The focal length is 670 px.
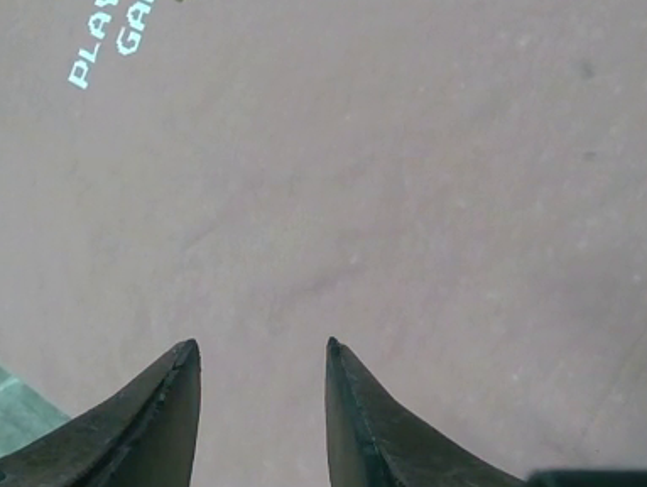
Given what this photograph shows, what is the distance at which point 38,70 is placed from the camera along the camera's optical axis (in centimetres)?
34.9

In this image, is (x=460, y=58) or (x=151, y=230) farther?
(x=151, y=230)

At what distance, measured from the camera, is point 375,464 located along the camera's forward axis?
0.081 meters

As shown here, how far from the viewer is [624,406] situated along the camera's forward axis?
0.836ft

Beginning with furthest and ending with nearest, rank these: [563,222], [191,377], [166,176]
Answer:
[166,176]
[563,222]
[191,377]

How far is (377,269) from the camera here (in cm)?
28.8

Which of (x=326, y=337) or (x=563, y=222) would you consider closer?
(x=563, y=222)

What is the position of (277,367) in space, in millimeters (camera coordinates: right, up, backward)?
(-21, -57, -303)

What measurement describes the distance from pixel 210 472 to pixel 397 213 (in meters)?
0.154

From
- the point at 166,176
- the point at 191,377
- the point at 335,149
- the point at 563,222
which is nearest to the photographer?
the point at 191,377

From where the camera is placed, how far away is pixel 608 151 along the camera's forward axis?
0.846 ft

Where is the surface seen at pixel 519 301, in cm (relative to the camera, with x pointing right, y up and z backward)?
(7.7, -2.3, -26.8)

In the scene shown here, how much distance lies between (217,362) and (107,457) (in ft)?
0.772

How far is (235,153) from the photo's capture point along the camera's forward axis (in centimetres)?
31.0

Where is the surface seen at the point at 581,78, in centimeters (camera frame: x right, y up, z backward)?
(9.8, 6.2, -26.1)

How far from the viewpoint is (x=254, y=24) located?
307 millimetres

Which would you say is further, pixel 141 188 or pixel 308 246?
pixel 141 188

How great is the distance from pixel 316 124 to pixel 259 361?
0.363ft

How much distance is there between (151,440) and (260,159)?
0.718 feet

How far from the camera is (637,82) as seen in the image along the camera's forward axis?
0.836 ft

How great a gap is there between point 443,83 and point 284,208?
86 millimetres

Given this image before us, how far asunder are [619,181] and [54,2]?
28.6 centimetres

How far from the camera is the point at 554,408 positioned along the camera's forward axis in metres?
0.264
